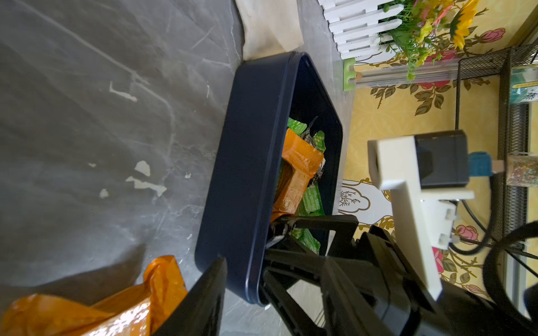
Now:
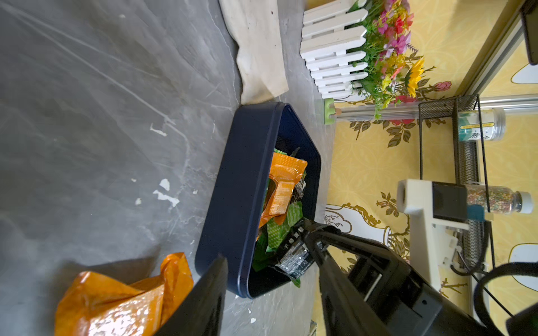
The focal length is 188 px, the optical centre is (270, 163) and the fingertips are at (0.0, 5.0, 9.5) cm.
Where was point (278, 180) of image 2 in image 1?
[292, 166]
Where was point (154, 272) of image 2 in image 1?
[139, 279]
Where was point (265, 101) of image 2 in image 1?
[274, 54]
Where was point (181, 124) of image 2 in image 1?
[160, 84]
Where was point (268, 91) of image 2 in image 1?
[278, 43]
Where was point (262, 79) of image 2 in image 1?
[270, 26]
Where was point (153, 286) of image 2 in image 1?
[134, 300]
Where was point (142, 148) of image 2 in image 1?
[99, 118]
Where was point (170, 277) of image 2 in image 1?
[159, 285]
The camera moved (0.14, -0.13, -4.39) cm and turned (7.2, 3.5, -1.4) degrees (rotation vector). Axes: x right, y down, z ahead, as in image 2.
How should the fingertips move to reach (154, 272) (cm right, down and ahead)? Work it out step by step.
Same point in image 1: (139, 279)
Lens distortion: small
Without the rotation = (139, 279) rotated by (-7.2, -3.5, 1.4) degrees = (104, 318)
Disparity in x = 104 − 154 = -50 px
Pixels from centre = 104 − 270 = -166 px
Depth = (focal length × move right − pixels from centre × move ahead) / disparity = (188 × 0.14 − (-166) × (-4.39)) / (-50) = (26.32 − 728.74) / (-50) = -702.42 / (-50) = 14.0 cm
Right of the camera ≈ -8.6 cm
Down from the camera ≈ 7.6 cm
Offset = (right, down, depth) − fingertips = (-8.6, 7.6, 14.0) − (0.0, 5.0, 9.5) = (-8.6, 2.6, 4.5) cm
Between the fingers? no
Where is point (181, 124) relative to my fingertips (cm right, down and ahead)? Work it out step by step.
Same point in image 1: (160, 84)
Lens distortion: small
Without the rotation = (160, 84) rotated by (-7.2, -3.5, 1.4) degrees = (151, 105)
Disparity in x = 151 − 181 = -30 px
Pixels from centre = 151 − 270 = -119 px
Depth = (focal length × move right − pixels from centre × move ahead) / disparity = (188 × 0.14 − (-119) × (-4.39)) / (-30) = (26.32 − 522.41) / (-30) = -496.09 / (-30) = 16.5 cm
Right of the camera ≈ -7.8 cm
Down from the camera ≈ -3.2 cm
Offset = (right, down, depth) − fingertips = (-7.8, -3.2, 16.5) − (0.0, 5.0, 9.5) = (-7.8, -8.2, 7.0) cm
Between the fingers? no
